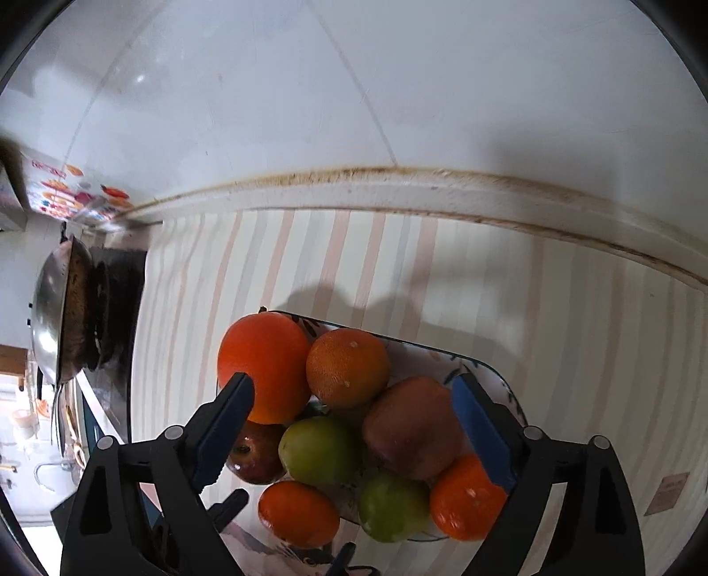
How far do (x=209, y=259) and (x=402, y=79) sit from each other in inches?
11.92

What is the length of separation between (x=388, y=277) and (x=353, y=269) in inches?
1.28

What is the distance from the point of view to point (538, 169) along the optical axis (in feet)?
0.441

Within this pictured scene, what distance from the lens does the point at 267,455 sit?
17.7 cm

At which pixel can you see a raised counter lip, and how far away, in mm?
(398, 195), 206 mm

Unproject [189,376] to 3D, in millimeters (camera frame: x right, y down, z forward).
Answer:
(-210, 98, 301)

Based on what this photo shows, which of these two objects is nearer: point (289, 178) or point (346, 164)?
point (346, 164)

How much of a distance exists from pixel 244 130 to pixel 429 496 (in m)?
0.288

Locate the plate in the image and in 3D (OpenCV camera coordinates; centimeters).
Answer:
(493, 375), at (9.3, 4.9, 15.8)

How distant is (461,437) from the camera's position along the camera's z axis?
0.452 feet

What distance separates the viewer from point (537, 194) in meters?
0.149

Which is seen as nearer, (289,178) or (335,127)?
(335,127)

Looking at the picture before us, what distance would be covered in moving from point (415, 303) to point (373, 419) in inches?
3.89

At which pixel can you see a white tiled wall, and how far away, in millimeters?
(354, 111), 134 millimeters

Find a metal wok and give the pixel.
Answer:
[58, 310]

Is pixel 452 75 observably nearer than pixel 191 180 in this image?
Yes

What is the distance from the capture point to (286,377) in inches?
6.83

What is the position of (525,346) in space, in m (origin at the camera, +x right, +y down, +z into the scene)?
(0.132, 0.035, 0.175)

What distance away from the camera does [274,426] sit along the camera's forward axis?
0.628ft

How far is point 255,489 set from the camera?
0.239m

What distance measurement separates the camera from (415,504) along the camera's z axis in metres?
0.139

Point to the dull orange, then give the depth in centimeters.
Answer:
(348, 366), 15.6 centimeters
